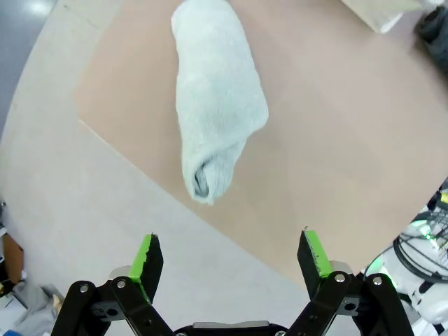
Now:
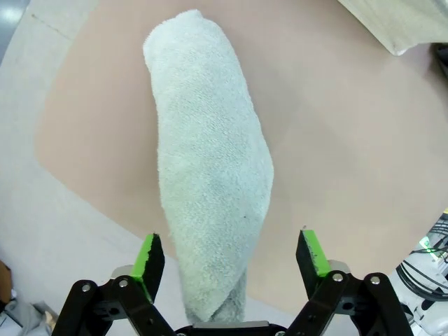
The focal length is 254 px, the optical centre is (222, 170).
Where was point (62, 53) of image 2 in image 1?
[92, 43]
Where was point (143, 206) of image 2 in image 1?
[158, 152]
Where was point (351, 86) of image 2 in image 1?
[338, 57]
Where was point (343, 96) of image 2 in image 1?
[332, 65]
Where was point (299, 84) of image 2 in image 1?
[294, 53]
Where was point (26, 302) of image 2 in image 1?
[35, 284]
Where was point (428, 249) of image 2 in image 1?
[428, 235]
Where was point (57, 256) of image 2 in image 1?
[71, 238]
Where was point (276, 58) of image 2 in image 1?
[274, 32]
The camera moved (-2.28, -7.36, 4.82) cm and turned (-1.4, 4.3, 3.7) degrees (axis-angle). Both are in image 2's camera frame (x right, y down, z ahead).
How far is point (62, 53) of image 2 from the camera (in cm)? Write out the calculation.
In image 1: (92, 43)
Lens distortion: too large to triangulate
Depth: about 101.6 cm
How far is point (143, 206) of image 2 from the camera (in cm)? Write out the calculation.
In image 1: (158, 152)
Lens distortion: small
With the camera's turn undone = (158, 152) rotated by (1.4, -4.3, -3.7) degrees = (136, 150)
Shift in y = 150 - 206 = -56 px
Pixels from centre = 150 - 170 = -20 px
Depth = (focal length * move down - pixels from centre * move ahead) / shift = (254 * (-7.36) - (-20) * 4.82) / (-56) = (-1869.44 - (-96.4)) / (-56) = -1773.04 / (-56) = 31.7 cm
